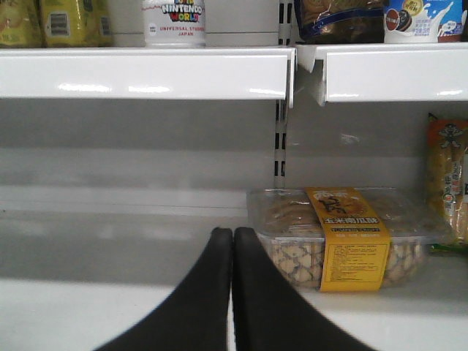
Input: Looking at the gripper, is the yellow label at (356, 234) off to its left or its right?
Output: right
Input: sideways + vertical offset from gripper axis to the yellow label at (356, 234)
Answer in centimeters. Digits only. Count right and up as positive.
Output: 14.3, -15.3
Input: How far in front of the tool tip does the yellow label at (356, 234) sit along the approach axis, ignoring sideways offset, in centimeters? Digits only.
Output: 25.4
